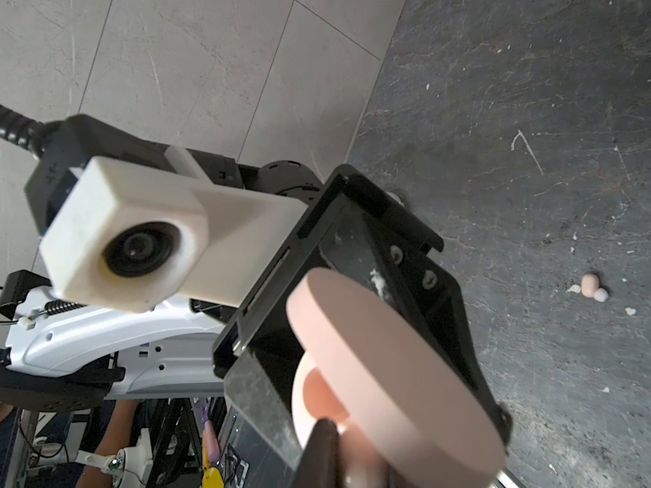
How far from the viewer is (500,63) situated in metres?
0.502

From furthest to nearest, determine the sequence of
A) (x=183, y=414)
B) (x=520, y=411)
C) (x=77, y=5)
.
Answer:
1. (x=183, y=414)
2. (x=77, y=5)
3. (x=520, y=411)

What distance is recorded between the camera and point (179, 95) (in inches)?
26.46

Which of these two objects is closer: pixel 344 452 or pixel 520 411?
pixel 344 452

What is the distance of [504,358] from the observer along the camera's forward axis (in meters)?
0.431

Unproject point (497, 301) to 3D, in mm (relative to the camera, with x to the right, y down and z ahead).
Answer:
(206, 64, 451)

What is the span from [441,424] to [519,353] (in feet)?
1.306

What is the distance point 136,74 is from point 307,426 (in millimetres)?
665

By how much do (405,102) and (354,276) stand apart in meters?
0.591

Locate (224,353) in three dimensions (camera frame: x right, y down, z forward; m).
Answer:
(-0.042, 0.043, 0.175)

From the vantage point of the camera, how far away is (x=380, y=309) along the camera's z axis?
0.102 metres

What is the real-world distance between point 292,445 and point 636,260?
14.65 inches

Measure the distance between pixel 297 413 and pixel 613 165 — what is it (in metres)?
0.409

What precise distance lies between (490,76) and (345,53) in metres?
0.354

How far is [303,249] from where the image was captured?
0.151m

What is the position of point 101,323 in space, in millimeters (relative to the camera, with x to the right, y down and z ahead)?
(-169, 56, 321)

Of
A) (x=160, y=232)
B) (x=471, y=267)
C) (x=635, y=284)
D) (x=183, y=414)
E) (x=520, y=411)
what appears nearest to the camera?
(x=160, y=232)

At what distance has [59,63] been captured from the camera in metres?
0.590

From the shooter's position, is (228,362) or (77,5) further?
(77,5)

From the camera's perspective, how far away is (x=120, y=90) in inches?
24.93

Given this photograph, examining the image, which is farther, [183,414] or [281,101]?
[183,414]

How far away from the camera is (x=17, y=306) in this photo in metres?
0.362

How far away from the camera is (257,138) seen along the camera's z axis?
0.757 meters
